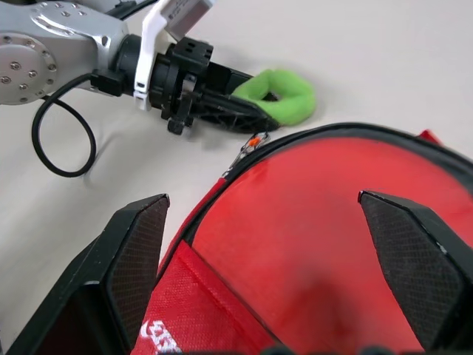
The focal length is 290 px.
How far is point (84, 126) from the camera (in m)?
0.304
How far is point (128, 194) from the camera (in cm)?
25.3
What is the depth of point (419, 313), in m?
0.072
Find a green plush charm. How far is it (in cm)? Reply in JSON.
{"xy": [296, 105], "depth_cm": 25.6}
